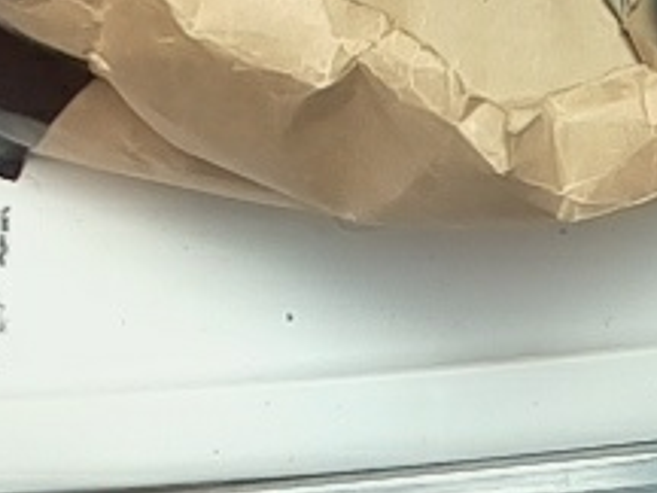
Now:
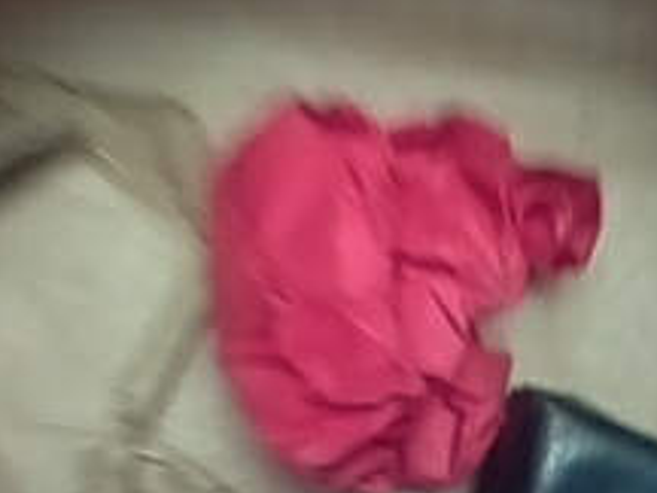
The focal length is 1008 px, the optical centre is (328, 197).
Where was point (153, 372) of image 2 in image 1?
out of view
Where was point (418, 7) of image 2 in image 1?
out of view
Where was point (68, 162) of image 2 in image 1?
out of view
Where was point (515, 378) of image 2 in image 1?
out of view
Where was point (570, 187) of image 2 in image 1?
out of view
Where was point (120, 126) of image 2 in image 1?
out of view
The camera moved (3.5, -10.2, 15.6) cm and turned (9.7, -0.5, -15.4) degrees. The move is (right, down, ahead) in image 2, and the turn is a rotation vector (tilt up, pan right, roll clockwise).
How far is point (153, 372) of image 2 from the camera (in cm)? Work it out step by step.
Match in image 1: out of view, so can't triangulate
Depth by eye: about 15.1 cm
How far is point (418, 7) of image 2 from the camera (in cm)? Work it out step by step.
Match in image 1: out of view, so can't triangulate
Depth by eye: about 16.3 cm
